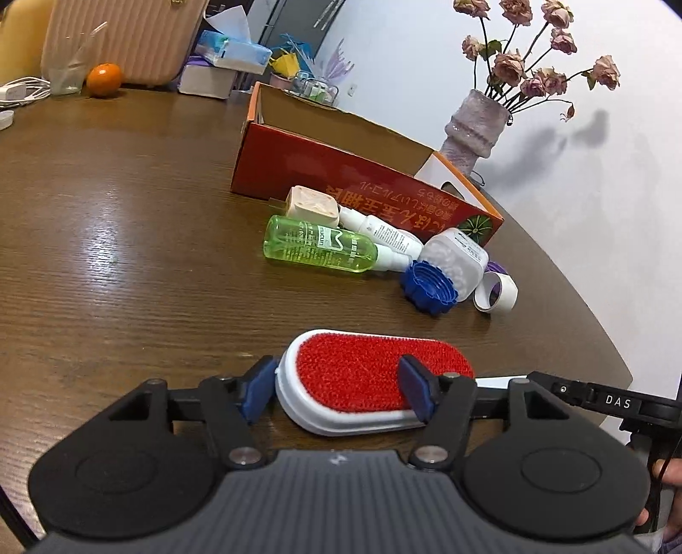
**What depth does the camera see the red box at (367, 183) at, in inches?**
The camera is 11.5 in from the red box at (367, 183).

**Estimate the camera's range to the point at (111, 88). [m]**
The depth is 0.323 m.

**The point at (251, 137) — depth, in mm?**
Roughly 235 mm.

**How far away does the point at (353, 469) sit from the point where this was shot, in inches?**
Close to 2.2 in.

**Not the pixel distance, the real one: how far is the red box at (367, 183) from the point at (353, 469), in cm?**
Approximately 27.2 cm.

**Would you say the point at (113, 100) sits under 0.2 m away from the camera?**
no

